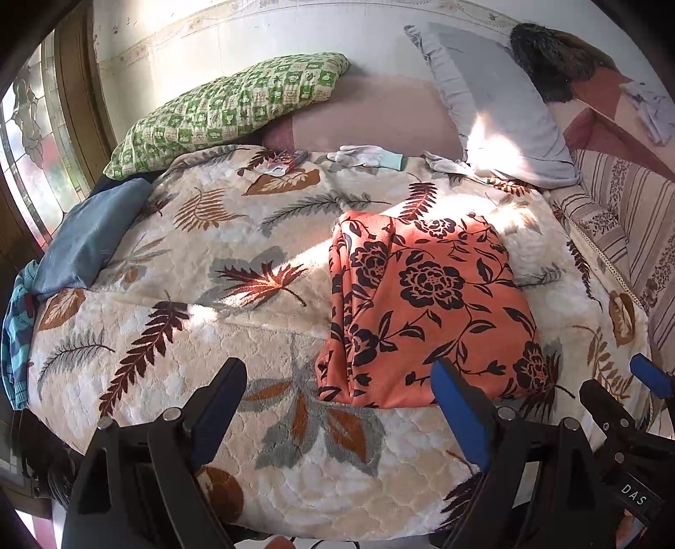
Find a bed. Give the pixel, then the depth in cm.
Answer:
(169, 338), 25.8 cm

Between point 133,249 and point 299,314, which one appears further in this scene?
point 133,249

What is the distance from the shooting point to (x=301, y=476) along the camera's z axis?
7.15 inches

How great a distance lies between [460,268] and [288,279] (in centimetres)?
21.2

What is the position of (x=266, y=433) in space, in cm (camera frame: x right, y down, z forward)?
(-6.4, 13.0, 20.4)

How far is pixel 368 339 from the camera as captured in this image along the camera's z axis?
8.56 inches

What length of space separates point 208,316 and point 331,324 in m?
0.150

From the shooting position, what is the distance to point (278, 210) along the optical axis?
42.7cm

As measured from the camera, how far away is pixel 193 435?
6.0 centimetres

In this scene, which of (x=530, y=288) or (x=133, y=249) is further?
(x=133, y=249)

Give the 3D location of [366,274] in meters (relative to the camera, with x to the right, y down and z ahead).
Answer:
(0.030, -0.016, 0.260)

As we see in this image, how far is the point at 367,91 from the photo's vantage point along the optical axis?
520mm

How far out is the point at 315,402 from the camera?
22.5 centimetres

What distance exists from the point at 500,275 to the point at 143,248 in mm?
562

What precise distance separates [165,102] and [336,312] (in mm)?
1176

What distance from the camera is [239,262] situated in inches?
13.68

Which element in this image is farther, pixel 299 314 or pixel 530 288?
pixel 530 288

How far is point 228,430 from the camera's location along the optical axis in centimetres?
20.2
